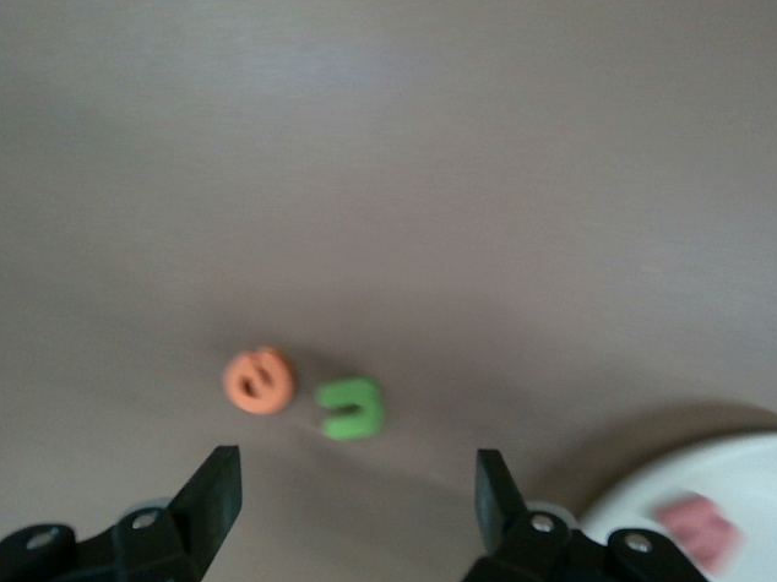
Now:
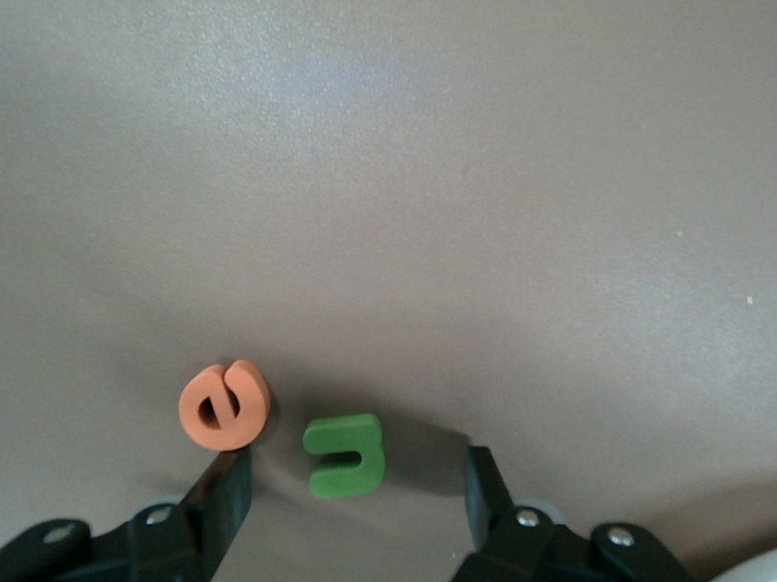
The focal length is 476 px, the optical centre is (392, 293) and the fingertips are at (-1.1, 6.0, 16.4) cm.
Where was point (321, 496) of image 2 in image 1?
[336, 438]
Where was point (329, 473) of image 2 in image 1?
[339, 421]
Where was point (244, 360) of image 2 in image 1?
[271, 346]
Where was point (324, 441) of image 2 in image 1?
[334, 399]
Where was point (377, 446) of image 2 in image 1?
[378, 402]
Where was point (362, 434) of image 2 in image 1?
[363, 392]
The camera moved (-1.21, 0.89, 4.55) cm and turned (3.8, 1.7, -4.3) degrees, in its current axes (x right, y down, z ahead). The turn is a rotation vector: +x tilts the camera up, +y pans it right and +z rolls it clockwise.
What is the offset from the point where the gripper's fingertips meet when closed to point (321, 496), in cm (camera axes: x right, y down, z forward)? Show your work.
In image 1: (336, 438)
Lens distortion: small
Without the rotation = (336, 438) rotated by (-3.8, -1.7, 4.3) degrees = (308, 469)
Shift in y = 469 − 496 = -27 px
Pixels from centre = 469 − 293 = 176 px
Depth = (focal length × move down − pixels from centre × move ahead) / shift = (476 × 0.89 − 176 × 4.55) / (-27) = (423.64 − 800.8) / (-27) = -377.16 / (-27) = 14.0 cm
Right of the camera = (x − centre x) × depth / focal length = (321 − 392) × 14.0 / 476 = -2.1 cm
Down from the camera = (y − centre y) × depth / focal length = (496 − 293) × 14.0 / 476 = 6.0 cm
Offset = (right, down, depth) − fingertips = (-2.1, 6.0, 14.0) − (-1.1, 6.0, 16.4) = (-1.0, 0.0, -2.4) cm
If I closed now, would that point be between the fingertips? yes
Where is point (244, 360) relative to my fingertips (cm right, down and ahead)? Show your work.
In image 1: (271, 346)
Lens distortion: small
Without the rotation = (271, 346) rotated by (-3.8, -1.7, 4.3) degrees = (250, 369)
Shift in y = 369 − 360 = 9 px, too small to triangulate
Estimated depth ≈ 14.8 cm
Right of the camera = (x − centre x) × depth / focal length = (244 − 392) × 14.8 / 476 = -4.6 cm
Down from the camera = (y − centre y) × depth / focal length = (360 − 293) × 14.8 / 476 = 2.1 cm
Offset = (right, down, depth) − fingertips = (-4.6, 2.1, 14.8) − (-1.1, 6.0, 16.4) = (-3.5, -3.9, -1.6) cm
If I closed now, would that point be between the fingertips? no
